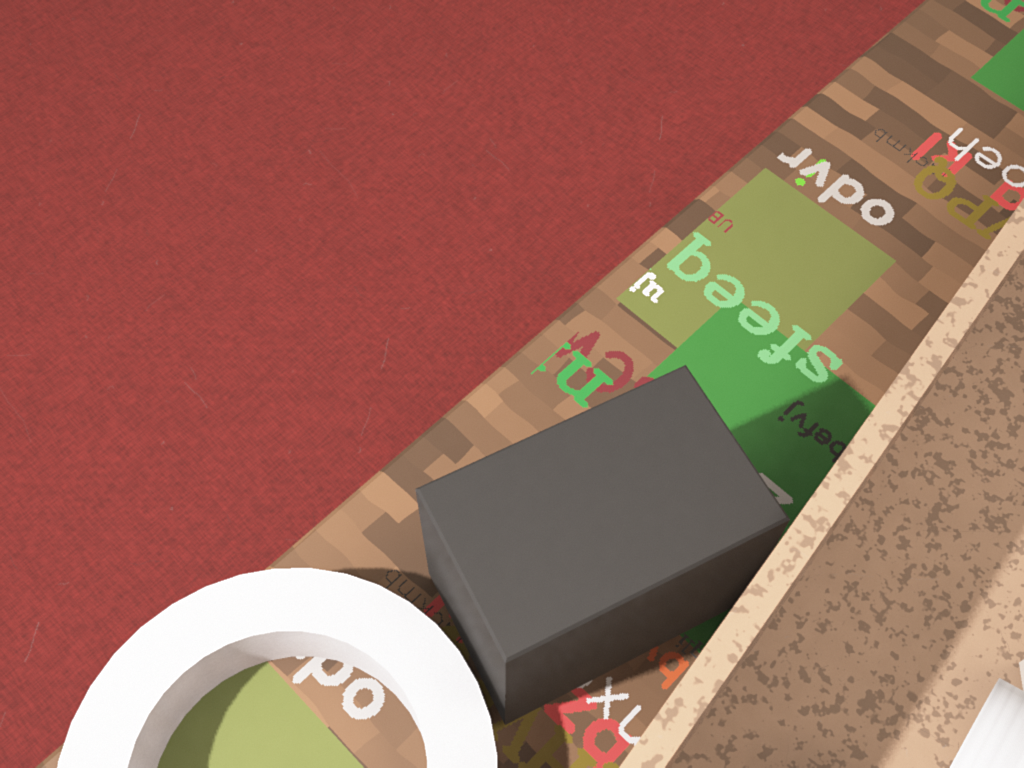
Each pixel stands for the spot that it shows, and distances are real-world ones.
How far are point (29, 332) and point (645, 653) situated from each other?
94.7cm

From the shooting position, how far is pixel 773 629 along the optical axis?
338 millimetres

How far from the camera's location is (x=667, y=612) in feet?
1.014

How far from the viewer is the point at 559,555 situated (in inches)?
11.23

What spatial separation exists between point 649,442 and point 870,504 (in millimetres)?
95

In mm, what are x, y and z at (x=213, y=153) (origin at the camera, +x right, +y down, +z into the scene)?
(-313, -242, 1240)

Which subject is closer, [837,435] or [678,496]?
[678,496]

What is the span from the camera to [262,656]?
33.1 centimetres

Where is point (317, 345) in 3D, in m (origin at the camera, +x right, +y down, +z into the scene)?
(-0.185, -0.037, 1.126)

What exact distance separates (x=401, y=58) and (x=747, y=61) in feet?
1.256

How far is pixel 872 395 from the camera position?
378 mm

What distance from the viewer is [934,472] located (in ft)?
1.188

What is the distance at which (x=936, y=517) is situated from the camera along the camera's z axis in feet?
1.164

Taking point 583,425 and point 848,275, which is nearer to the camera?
point 583,425

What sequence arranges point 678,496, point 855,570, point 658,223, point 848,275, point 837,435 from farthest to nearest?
point 658,223 > point 848,275 > point 837,435 > point 855,570 > point 678,496

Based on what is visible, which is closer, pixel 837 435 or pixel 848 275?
pixel 837 435

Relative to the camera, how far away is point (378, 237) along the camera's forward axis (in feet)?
3.898

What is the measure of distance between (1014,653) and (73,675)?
2.714ft

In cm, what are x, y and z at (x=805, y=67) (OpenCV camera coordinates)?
(32.4, -34.9, 130.3)

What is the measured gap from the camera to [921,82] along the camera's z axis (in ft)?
1.456

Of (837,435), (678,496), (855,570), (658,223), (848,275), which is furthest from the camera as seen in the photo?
(658,223)

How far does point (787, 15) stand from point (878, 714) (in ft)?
3.793

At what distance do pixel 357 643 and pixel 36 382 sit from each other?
89.1cm
